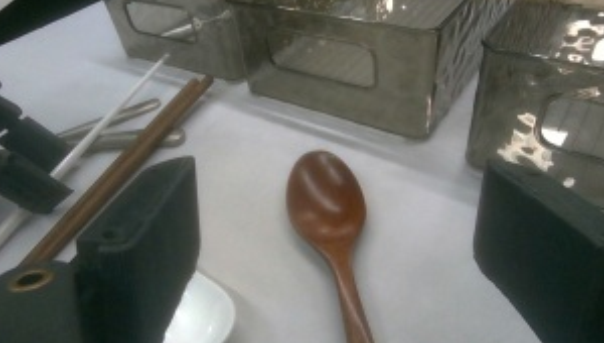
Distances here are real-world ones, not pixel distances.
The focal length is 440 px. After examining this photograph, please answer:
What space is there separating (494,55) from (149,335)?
0.193 metres

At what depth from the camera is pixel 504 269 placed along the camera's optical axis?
0.304 feet

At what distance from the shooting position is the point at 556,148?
21.4 centimetres

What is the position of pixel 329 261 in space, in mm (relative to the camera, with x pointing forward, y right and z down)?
(211, 13, 43)

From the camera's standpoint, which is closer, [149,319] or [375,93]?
[149,319]

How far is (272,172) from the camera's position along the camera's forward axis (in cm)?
27.7

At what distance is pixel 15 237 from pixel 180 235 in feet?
0.755

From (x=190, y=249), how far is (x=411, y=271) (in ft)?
0.478

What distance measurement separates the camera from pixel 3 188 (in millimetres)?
243

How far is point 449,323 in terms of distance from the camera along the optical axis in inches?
7.54

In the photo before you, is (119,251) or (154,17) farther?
(154,17)

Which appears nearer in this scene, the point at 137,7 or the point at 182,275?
the point at 182,275

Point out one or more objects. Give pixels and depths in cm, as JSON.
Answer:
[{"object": "brown wooden spoon", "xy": [329, 216], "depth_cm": 22.2}]

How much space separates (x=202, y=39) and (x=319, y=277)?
0.223 metres

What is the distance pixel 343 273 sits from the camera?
203 mm

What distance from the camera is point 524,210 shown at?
0.279 ft

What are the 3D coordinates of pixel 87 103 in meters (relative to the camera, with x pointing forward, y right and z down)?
(0.367, -0.182, -0.057)

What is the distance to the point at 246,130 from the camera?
0.313 m
